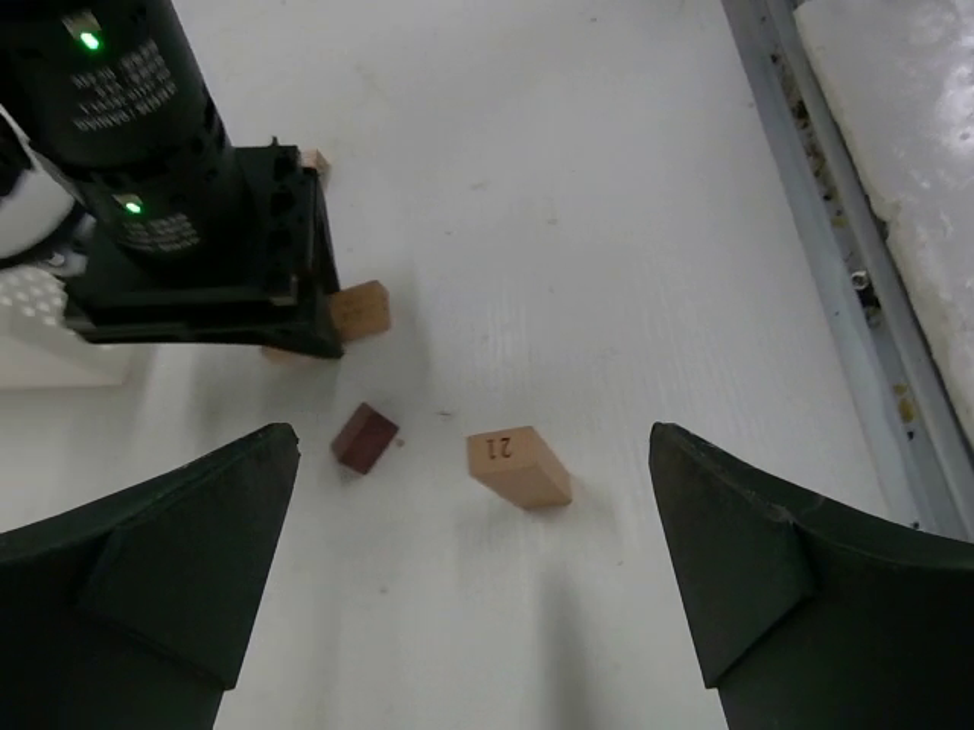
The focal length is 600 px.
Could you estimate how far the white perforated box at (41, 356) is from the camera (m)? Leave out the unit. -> 0.331
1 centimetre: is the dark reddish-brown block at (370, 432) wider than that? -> Yes
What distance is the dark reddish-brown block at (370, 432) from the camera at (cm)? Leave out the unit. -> 28.9
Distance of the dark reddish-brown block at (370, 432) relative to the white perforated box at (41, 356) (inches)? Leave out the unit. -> 8.0
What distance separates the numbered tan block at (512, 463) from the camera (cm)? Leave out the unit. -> 20.2
